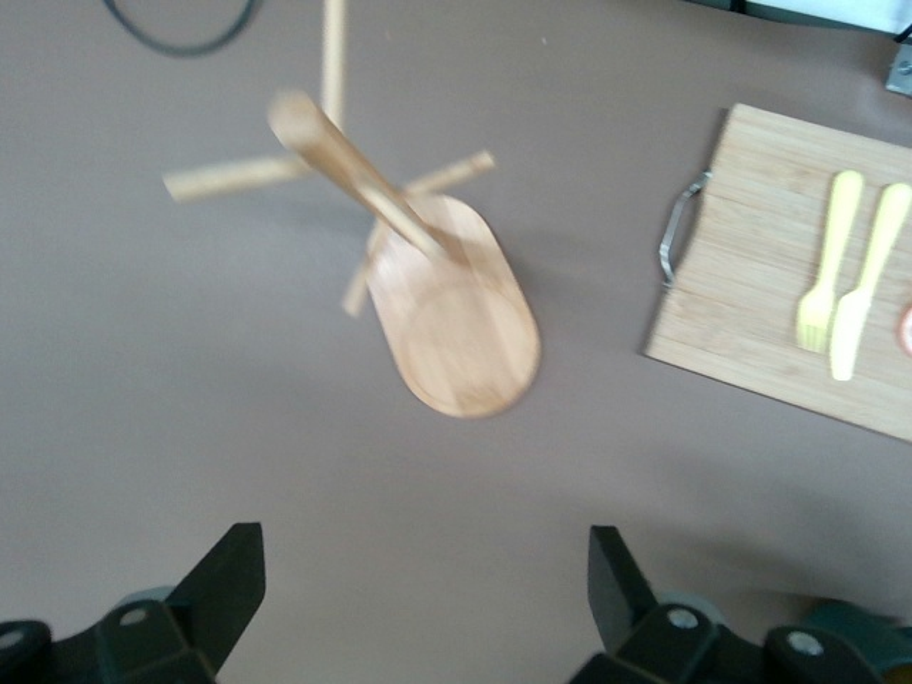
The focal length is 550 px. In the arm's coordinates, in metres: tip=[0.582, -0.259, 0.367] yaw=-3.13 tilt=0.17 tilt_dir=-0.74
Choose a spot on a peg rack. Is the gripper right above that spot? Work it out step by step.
Peg rack: pixel (429, 285)
Where the gripper would land: (498, 421)
Gap right in the image ≈ -0.063 m
Gap up in the image ≈ 0.132 m
Image right, in the arm's axes = (cos(yaw), sin(yaw)) = (cos(-3.13), sin(-3.13)) = (-1.000, -0.012)
Image up, in the arm's axes = (-sin(yaw), cos(yaw)) = (0.012, -1.000)
Move = gap right × image right + gap up × image up = -0.063 × (-1.000, -0.012) + 0.132 × (0.012, -1.000) = (0.065, -0.131) m
Target = tip + move = (0.582, -0.259) + (0.065, -0.131) = (0.647, -0.390) m
Distance to move = √(0.065² + (-0.131)²) = 0.146 m
Lined up (within 0.02 m)? 0.146 ≥ 0.02, so no
